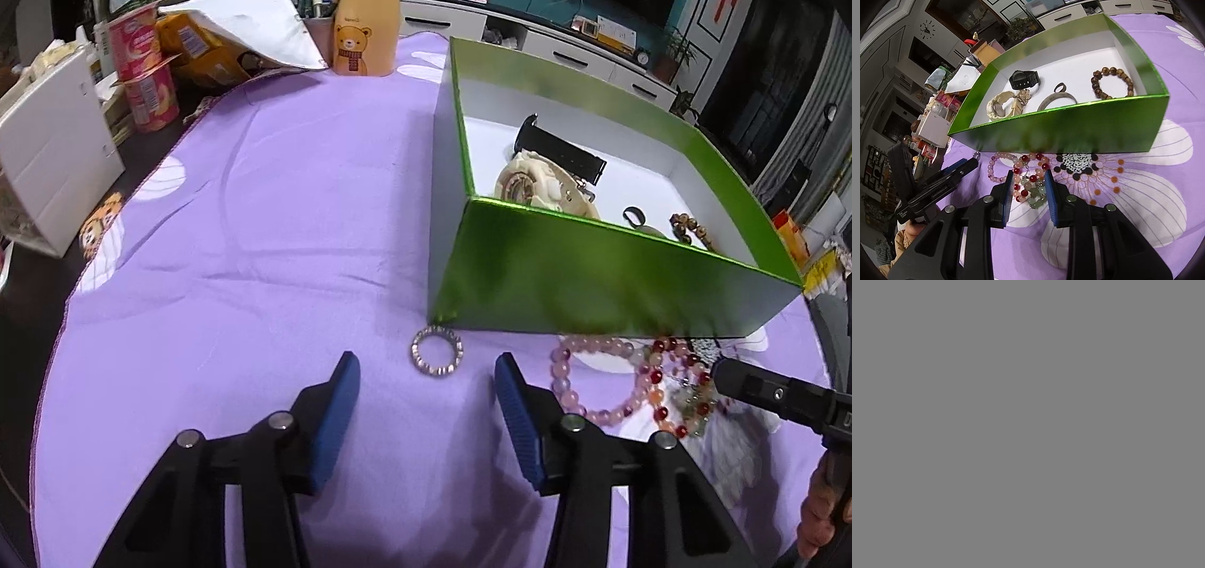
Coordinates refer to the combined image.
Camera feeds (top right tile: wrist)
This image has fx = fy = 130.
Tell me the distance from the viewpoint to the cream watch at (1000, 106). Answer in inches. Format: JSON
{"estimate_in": 9}
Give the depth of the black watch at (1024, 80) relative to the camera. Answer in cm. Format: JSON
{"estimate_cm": 20}
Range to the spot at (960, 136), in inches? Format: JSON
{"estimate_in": 7}
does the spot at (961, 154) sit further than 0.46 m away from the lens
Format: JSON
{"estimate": false}
